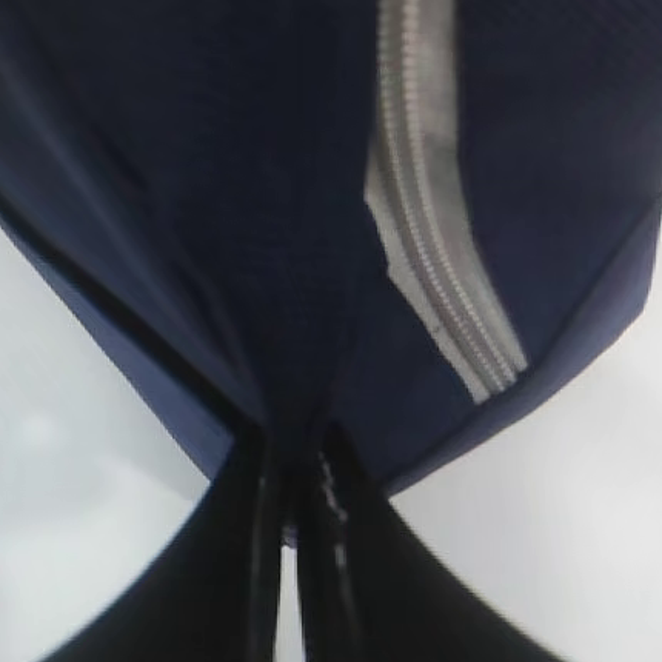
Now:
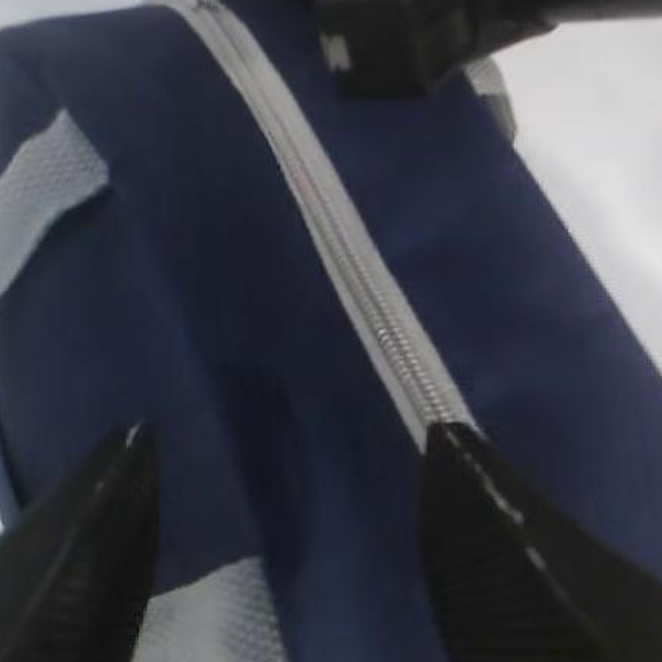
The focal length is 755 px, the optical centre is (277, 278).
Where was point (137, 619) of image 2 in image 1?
on the gripper
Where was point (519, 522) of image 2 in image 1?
on the gripper
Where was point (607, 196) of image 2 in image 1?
out of view
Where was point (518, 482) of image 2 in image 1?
on the gripper
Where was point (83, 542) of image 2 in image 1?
on the gripper
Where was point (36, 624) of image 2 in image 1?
on the gripper
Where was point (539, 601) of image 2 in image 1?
on the gripper
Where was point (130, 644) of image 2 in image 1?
on the gripper
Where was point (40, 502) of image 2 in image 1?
on the gripper
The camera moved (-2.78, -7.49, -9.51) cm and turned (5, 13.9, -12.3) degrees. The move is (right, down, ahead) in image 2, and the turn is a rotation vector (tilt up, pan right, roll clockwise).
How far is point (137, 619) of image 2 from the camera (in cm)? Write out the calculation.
In image 1: it moves with the camera, so can't triangulate
Depth by eye ≈ 10.7 cm
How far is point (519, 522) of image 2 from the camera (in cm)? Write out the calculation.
In image 1: it moves with the camera, so can't triangulate
Depth by eye ≈ 8.7 cm
